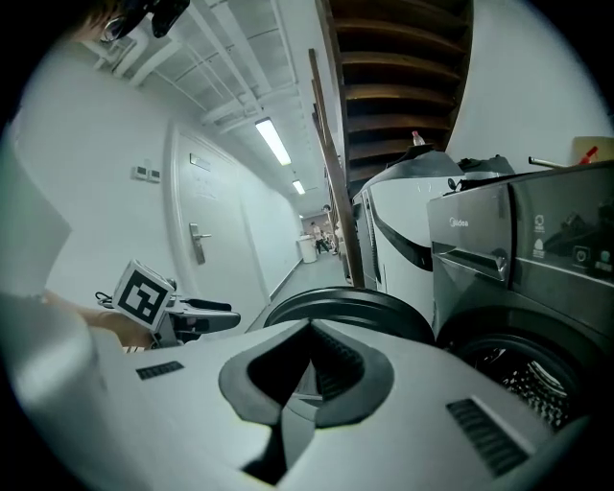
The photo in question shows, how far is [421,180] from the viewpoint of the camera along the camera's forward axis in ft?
1.614

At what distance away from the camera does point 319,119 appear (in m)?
1.404

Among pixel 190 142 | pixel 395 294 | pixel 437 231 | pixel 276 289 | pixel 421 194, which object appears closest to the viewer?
pixel 437 231

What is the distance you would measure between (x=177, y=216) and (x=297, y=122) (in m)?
2.298

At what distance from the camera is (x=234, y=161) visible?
190.6 centimetres

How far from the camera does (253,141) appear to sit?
2.218 meters

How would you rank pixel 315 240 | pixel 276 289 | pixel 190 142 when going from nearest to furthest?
pixel 190 142 → pixel 276 289 → pixel 315 240

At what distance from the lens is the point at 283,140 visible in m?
2.365

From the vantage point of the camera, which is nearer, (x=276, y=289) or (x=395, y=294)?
(x=395, y=294)

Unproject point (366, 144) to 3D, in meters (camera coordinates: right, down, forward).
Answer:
(0.614, -1.084, 1.265)

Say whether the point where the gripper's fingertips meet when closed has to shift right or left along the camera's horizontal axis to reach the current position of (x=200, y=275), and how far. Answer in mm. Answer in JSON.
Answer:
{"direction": "left", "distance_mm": 923}

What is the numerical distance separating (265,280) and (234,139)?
2.438m

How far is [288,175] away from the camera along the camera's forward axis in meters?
3.912

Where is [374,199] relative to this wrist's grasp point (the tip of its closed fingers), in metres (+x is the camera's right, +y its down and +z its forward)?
(0.364, -0.311, 0.611)

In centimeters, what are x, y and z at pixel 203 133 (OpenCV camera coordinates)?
(-124.5, -136.8, 123.9)

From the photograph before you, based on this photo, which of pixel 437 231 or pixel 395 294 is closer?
pixel 437 231

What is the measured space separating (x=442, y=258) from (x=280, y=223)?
140.22 inches

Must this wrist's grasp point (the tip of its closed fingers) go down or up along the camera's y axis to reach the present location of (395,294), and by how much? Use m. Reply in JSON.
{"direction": "down", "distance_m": 0.191}

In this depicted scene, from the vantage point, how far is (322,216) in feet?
15.279

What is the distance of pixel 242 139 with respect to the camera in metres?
2.069

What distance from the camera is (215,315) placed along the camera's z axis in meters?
0.180

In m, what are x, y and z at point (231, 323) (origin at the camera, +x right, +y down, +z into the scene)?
(-0.123, 0.122, 0.202)

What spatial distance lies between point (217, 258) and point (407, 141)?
7.871ft

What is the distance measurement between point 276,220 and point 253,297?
2.084 m

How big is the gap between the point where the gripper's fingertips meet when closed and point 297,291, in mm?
2498

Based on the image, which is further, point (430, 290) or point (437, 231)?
point (430, 290)

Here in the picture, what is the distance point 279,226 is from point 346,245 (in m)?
2.235
